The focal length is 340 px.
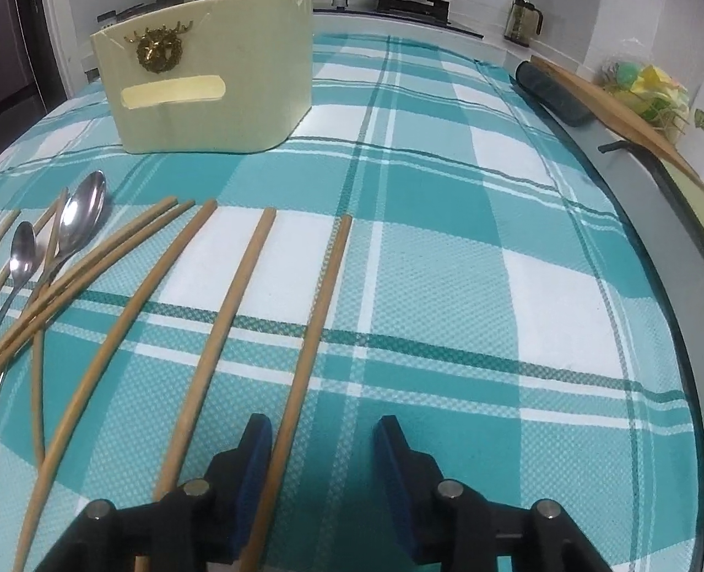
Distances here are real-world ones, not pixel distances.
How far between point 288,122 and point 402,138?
0.305 feet

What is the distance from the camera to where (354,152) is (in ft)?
0.793

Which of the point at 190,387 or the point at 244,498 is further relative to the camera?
the point at 190,387

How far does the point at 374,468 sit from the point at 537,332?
0.108m

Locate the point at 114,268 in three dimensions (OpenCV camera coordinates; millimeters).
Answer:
(-132, -14, 157)

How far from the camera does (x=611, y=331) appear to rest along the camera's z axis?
0.528 feet

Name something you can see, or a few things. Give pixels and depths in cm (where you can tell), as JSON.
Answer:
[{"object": "brass wreath ornament", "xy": [154, 52]}, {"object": "cream rectangular holder", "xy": [217, 113], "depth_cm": 20.7}]

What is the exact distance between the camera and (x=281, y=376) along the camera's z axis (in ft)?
0.424

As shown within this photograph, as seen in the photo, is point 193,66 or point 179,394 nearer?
point 179,394

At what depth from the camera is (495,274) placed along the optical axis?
176mm

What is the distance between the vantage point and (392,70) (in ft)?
1.356

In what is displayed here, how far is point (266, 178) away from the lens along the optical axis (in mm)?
213

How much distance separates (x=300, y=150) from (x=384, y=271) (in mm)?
130

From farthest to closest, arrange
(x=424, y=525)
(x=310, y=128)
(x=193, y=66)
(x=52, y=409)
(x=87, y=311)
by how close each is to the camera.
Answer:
(x=310, y=128) → (x=193, y=66) → (x=87, y=311) → (x=52, y=409) → (x=424, y=525)

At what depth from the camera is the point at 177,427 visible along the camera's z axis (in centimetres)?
10.9

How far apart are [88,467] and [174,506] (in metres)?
0.078

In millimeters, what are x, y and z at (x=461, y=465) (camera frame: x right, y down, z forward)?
(44, 67, 112)

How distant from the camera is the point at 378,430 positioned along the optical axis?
0.112 metres
